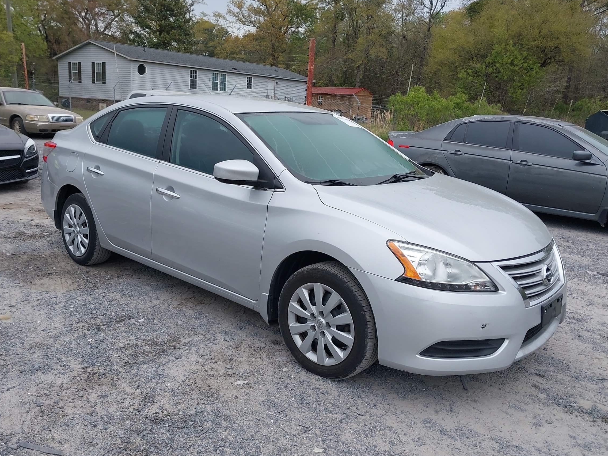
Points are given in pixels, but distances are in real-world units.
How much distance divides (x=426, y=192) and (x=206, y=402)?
6.68 ft

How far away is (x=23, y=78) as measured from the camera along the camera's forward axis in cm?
3772

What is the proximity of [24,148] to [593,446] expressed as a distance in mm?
8406

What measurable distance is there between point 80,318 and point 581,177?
264 inches

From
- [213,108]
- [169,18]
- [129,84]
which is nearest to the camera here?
[213,108]

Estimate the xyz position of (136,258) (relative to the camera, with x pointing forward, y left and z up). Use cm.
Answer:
(444, 144, -26)

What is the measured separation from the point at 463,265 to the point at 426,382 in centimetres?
94

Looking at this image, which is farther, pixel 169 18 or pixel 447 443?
pixel 169 18

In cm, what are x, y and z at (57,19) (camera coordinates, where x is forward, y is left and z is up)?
(5160, 2482, 2100)

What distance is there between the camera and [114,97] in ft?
108

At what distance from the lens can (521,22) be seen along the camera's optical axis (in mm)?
35611

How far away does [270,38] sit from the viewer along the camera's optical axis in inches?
2320

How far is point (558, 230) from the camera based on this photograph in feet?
25.1

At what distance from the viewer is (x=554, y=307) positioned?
3263mm

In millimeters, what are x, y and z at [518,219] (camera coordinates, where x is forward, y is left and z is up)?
(3555, -1447, 57)

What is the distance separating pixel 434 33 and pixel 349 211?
50.6m

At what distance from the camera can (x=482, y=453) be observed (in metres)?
2.70

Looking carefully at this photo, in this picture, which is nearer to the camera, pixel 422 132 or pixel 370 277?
pixel 370 277

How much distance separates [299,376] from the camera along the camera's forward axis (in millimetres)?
3316

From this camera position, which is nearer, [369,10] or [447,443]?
[447,443]

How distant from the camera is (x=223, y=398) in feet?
9.96

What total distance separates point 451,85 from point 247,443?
3957cm

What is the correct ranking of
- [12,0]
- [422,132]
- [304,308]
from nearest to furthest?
[304,308], [422,132], [12,0]
